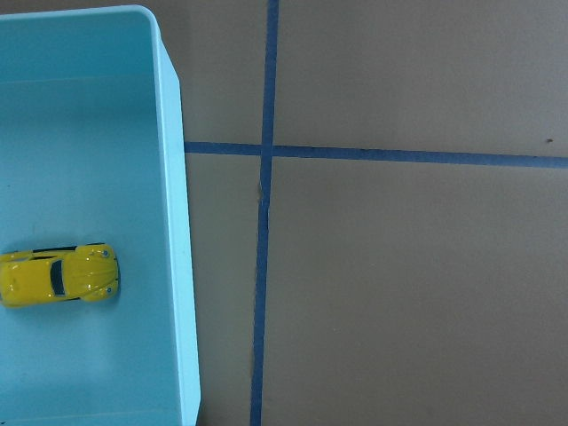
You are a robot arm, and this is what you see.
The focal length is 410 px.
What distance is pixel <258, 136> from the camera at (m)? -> Approx. 0.375m.
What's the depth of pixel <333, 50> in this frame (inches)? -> Approx. 14.8in.
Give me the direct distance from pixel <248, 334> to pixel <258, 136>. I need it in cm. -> Approx. 18.2cm.
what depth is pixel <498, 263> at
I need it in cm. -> Approx. 38.2cm.
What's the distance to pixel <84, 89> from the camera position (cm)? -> Approx. 36.6cm.
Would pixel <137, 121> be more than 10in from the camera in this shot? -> Yes.
